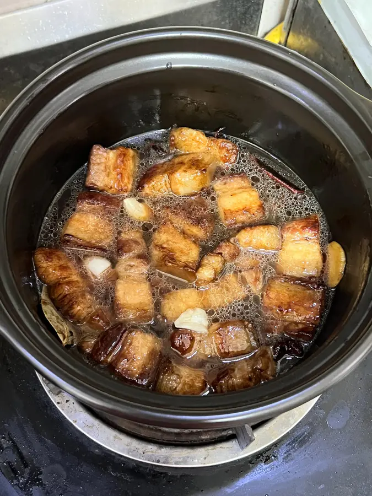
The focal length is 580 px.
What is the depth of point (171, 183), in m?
0.365
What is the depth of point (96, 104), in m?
0.344
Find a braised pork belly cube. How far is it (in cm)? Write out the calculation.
Pixel: (71, 294)
Endpoints: (42, 248), (97, 337)
Span in pixels = √((97 - 42)² + (337 - 248)²) = 105 px
Actual span ≈ 6.0 cm
Depth = focal length · actual span / span in pixels = 580 · 6.0 / 105 = 33.1 cm
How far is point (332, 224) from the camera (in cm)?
36.6
